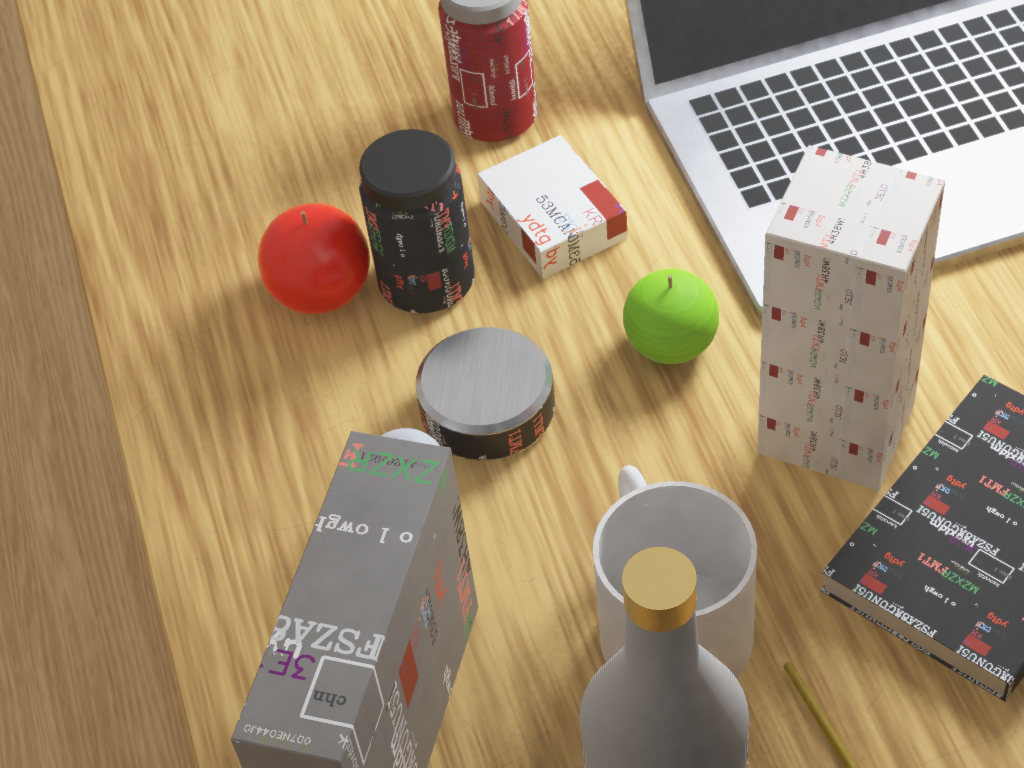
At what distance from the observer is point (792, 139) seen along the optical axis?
4.363ft

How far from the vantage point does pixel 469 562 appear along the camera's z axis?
3.582ft

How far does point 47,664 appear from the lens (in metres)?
1.96

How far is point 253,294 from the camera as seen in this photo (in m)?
1.30

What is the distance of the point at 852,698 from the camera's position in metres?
1.08

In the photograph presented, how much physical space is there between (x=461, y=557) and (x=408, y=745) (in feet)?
0.36

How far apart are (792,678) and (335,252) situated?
1.302 feet

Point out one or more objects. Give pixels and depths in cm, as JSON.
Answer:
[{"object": "laptop", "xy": [839, 96], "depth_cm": 135.4}, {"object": "box", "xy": [552, 206], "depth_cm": 128.8}]

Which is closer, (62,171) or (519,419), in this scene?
(519,419)

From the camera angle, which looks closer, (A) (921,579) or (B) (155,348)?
(A) (921,579)

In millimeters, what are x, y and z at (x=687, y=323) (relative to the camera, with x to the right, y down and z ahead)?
(108, -37, 1193)

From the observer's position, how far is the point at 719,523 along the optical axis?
42.41 inches

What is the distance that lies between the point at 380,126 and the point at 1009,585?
563mm

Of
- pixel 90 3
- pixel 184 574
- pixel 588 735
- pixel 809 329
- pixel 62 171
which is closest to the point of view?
pixel 588 735

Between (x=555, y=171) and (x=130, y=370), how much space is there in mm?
312

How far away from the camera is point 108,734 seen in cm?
190.3

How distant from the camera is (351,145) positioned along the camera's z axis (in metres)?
1.38

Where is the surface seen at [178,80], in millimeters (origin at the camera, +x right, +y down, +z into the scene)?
(-247, -225, 1435)
